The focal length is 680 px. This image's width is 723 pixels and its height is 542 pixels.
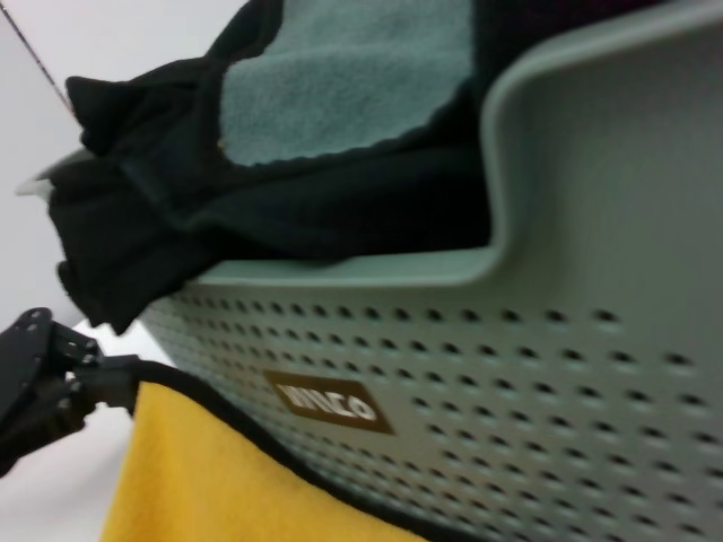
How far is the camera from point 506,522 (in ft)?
0.66

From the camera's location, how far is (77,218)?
228 millimetres

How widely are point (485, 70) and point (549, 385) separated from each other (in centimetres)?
7.0

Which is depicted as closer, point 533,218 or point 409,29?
point 533,218

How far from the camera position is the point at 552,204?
11.9cm

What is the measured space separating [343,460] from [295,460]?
1.76 inches

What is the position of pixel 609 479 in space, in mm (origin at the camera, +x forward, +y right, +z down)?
(160, 56, 48)

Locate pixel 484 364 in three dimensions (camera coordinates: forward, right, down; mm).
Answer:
(160, 27, 21)

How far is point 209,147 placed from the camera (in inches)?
8.26

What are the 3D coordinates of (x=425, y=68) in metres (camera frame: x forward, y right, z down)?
(0.211, 0.017, -0.063)

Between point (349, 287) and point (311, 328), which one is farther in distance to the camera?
point (311, 328)

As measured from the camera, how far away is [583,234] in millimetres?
121

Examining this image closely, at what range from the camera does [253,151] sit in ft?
0.67

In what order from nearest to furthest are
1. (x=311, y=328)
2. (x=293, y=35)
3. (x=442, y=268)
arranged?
1. (x=442, y=268)
2. (x=311, y=328)
3. (x=293, y=35)

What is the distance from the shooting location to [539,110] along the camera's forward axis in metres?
0.11

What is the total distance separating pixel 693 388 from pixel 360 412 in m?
0.11

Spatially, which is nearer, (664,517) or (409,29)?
(664,517)

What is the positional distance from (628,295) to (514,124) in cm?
4.0

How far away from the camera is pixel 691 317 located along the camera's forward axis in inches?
4.73

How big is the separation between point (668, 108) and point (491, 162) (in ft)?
0.09

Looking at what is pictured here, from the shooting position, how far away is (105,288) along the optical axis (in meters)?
0.21

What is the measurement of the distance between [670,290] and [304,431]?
0.551ft

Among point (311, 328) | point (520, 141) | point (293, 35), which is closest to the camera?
point (520, 141)
